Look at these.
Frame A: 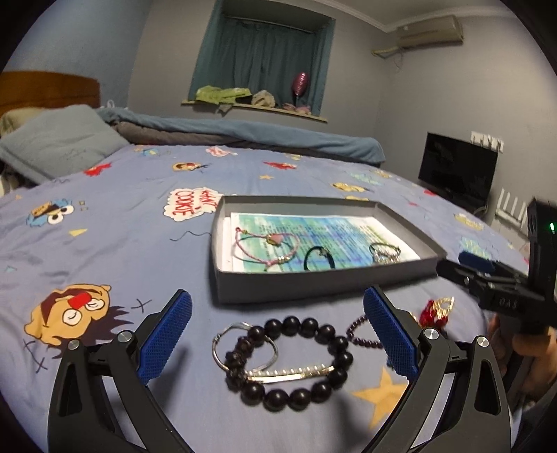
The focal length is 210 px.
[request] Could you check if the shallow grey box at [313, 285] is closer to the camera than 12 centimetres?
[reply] no
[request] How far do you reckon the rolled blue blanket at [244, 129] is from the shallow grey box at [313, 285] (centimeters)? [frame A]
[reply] The real-world distance between the rolled blue blanket at [244, 129] and the shallow grey box at [313, 285] is approximately 109.0 centimetres.
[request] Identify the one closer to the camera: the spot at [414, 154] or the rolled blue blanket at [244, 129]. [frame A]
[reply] In the depth comparison of the spot at [414, 154] and the rolled blue blanket at [244, 129], the closer one is the rolled blue blanket at [244, 129].
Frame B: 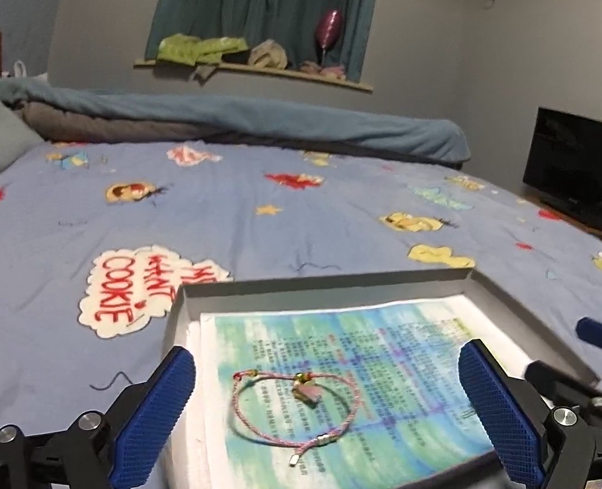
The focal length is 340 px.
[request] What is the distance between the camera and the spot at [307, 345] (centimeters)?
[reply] The z-distance from the camera to the spot at [307, 345] is 26.1 centimetres.
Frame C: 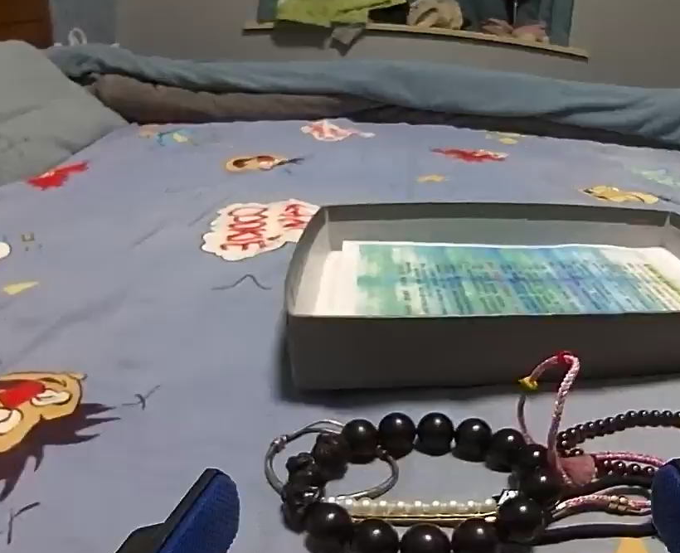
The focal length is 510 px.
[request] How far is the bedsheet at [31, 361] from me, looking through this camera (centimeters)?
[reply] The camera depth at the bedsheet at [31, 361] is 24.4 centimetres.
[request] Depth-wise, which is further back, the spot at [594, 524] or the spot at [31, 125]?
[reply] Of the spot at [594, 524] and the spot at [31, 125], the one sitting further away is the spot at [31, 125].
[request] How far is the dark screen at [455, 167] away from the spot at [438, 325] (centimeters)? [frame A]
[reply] A string stretched from the dark screen at [455, 167] to the spot at [438, 325] would measure 165.7 centimetres.
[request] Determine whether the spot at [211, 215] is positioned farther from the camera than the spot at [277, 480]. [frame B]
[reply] yes
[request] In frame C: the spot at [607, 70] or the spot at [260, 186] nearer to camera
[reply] Comparing the spot at [607, 70] with the spot at [260, 186], the nearer to the camera is the spot at [260, 186].
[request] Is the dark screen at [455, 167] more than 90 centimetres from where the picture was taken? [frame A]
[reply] yes
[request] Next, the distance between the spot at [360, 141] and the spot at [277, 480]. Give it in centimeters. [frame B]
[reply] The distance of the spot at [360, 141] from the spot at [277, 480] is about 111.6 centimetres.
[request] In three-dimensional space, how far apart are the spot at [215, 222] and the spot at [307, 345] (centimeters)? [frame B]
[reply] As the crow flies, the spot at [215, 222] to the spot at [307, 345] is 27.1 centimetres.
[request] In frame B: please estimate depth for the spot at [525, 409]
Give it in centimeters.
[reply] The spot at [525, 409] has a depth from the camera of 6.6 centimetres.
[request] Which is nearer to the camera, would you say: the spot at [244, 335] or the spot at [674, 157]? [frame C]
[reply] Of the spot at [244, 335] and the spot at [674, 157], nearest the camera position is the spot at [244, 335].
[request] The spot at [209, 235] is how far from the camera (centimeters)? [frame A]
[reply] Along the camera's viewing axis, the spot at [209, 235] is 26.7 centimetres out.
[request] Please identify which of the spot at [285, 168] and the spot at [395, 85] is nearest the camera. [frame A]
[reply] Of the spot at [285, 168] and the spot at [395, 85], the camera is closer to the spot at [285, 168].
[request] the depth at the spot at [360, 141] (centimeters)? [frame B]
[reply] The camera's distance to the spot at [360, 141] comes out to 113.3 centimetres.
